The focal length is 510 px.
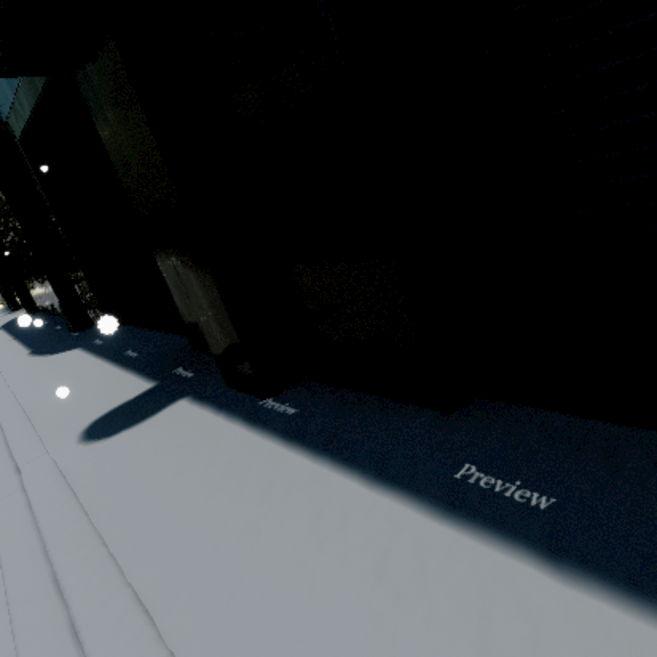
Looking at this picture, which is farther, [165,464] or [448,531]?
[165,464]

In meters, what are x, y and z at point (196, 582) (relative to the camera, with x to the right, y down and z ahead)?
(-0.82, 1.58, 3.17)

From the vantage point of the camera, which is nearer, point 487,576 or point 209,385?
point 487,576

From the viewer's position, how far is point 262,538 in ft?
11.0

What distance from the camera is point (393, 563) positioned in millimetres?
2800

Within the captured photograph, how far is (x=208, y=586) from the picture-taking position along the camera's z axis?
312 centimetres

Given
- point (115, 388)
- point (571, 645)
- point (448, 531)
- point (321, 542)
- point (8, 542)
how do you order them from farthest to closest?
1. point (115, 388)
2. point (8, 542)
3. point (321, 542)
4. point (448, 531)
5. point (571, 645)

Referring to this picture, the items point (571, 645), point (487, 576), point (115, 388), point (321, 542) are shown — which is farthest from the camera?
point (115, 388)

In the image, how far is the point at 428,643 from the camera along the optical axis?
7.64 feet

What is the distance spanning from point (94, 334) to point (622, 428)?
11788mm

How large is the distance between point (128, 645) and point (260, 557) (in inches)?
33.1

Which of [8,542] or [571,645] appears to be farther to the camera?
[8,542]

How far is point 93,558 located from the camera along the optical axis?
368cm

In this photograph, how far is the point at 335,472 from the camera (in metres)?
3.76

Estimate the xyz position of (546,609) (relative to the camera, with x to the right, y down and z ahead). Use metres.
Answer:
(0.96, 1.25, 2.30)

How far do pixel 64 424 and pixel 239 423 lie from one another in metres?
3.19

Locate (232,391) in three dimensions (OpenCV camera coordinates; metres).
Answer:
(-1.12, 0.74, 5.90)

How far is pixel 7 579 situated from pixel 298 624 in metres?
2.99

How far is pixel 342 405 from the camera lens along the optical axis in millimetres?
4684

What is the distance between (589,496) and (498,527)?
51 cm

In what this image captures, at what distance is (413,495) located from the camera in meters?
3.26

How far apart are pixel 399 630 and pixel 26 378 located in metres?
10.1

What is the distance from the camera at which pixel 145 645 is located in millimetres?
2802
